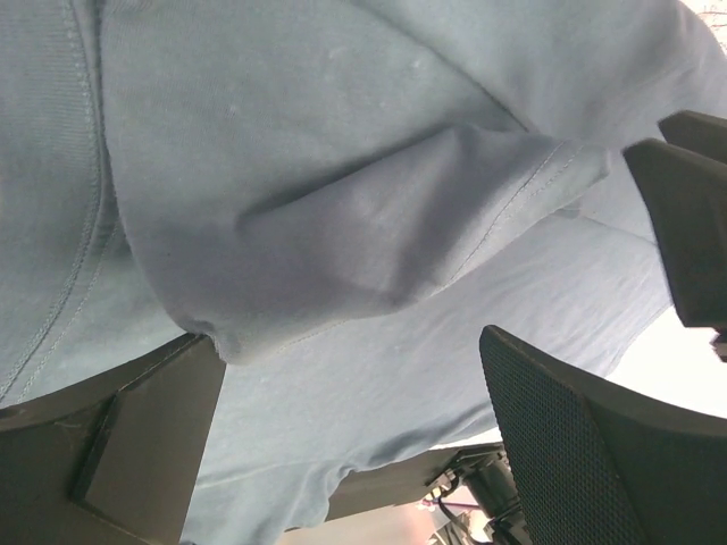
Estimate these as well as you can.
nearer the camera, the folded sleeve hem at [375, 227] or the spot at pixel [607, 136]:
the folded sleeve hem at [375, 227]
nearer the camera, the spot at pixel [501, 240] or the spot at pixel [250, 412]:
the spot at pixel [501, 240]
nearer the camera, the spot at pixel [139, 169] or the spot at pixel [594, 337]:
the spot at pixel [139, 169]
the spot at pixel [247, 189] distance from lens:
6 inches
